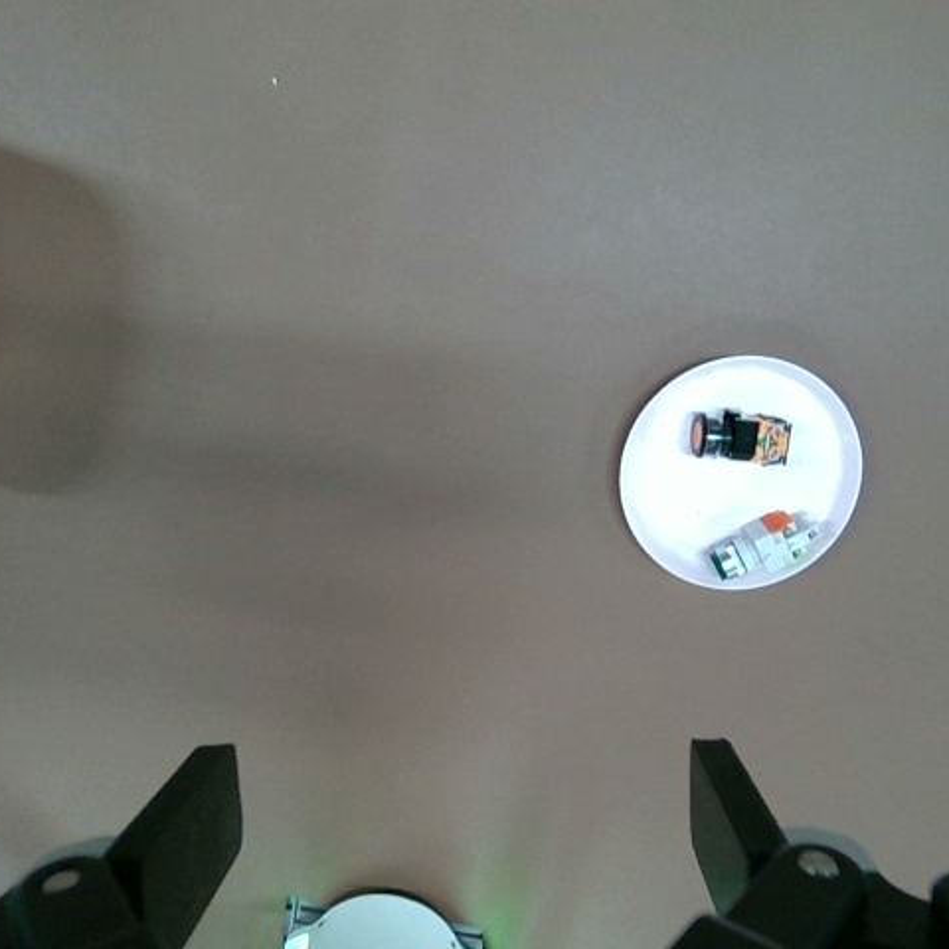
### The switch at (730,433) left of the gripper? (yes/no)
No

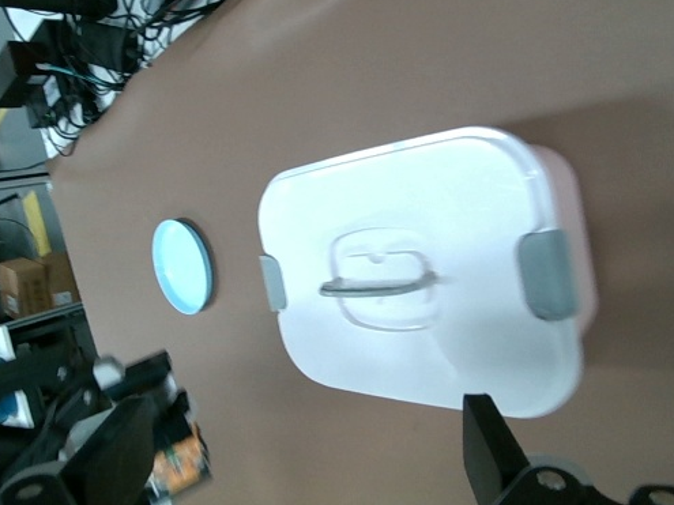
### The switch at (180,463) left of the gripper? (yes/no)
Yes

